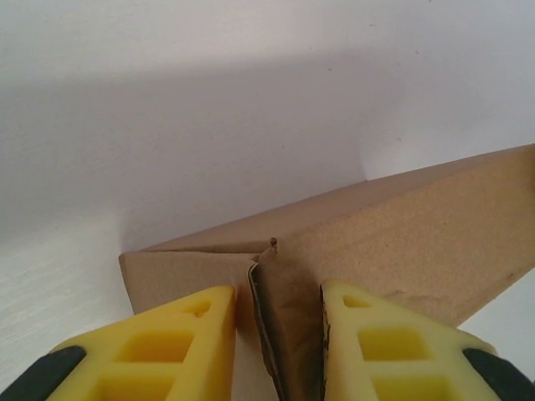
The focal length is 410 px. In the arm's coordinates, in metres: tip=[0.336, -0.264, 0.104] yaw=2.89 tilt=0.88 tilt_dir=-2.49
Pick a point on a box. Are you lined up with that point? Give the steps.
Box: pixel (429, 226)
Spot straight below the gripper: (278, 304)
Gap right in the picture ~ 0.057 m
Gap up in the picture ~ 0.019 m
Picture right, in the arm's axes = (cos(yaw), sin(yaw)) = (cos(2.89), sin(2.89)) = (-0.969, 0.249)
Picture up, in the arm's axes = (-sin(yaw), cos(yaw)) = (-0.249, -0.969)
Move = gap right * picture right + gap up * picture up = 0.057 * (-0.969, 0.249) + 0.019 * (-0.249, -0.969) = (-0.060, -0.004) m
Target = tip + move = (0.336, -0.264) + (-0.060, -0.004) = (0.276, -0.268) m
Length of the move = sqrt((-0.060)**2 + (-0.004)**2) = 0.060 m
Lined up (within 0.02 m)? 0.060 >= 0.02, so no
